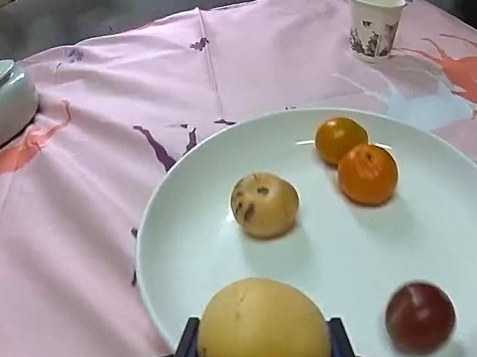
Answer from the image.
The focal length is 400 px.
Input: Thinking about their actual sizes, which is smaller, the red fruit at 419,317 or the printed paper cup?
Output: the red fruit
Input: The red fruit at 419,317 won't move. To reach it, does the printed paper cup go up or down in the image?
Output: down
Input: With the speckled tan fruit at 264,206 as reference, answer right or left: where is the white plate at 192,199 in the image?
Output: left
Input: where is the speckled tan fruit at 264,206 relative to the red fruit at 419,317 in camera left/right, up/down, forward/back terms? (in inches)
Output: left by 3.2 in; up by 2.4 in; forward by 2.6 in
